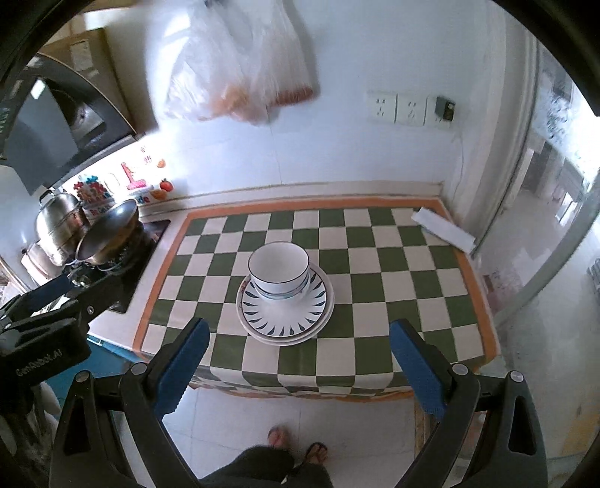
[request] Does the white bowl at column 278, row 266 measure less than 23 cm from side to side? Answer in JSON.
[reply] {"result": true}
[request] How far back from the lens is the patterned plate at column 273, row 321? (Unit: cm) Answer in JSON.
[reply] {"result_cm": 46.2}
[request] Find which of the pan and the white bowl at column 278, row 266 lies farther from the camera. Answer in JSON.
[reply] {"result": "pan"}
